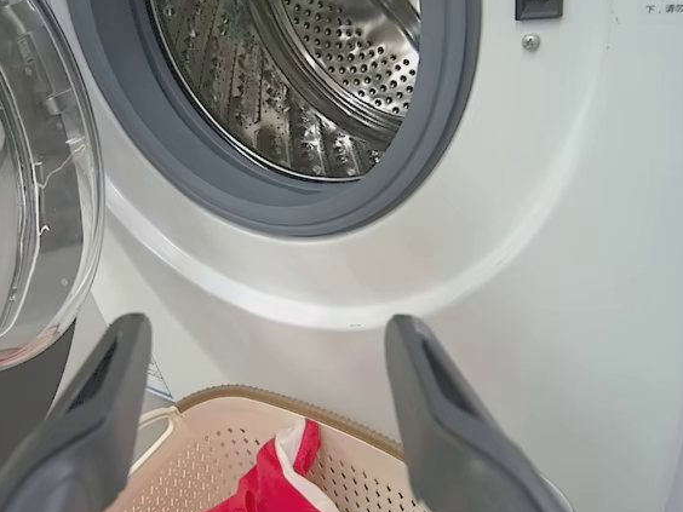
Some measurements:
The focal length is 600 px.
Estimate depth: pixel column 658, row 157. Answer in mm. 325 mm
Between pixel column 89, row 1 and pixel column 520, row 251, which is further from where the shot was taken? pixel column 89, row 1
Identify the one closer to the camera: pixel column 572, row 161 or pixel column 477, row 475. pixel column 477, row 475
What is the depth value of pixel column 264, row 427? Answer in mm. 593 mm
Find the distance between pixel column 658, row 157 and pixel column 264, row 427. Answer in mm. 422 mm
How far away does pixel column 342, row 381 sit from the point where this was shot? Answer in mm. 545 mm
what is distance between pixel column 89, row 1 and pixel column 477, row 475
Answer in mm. 521 mm
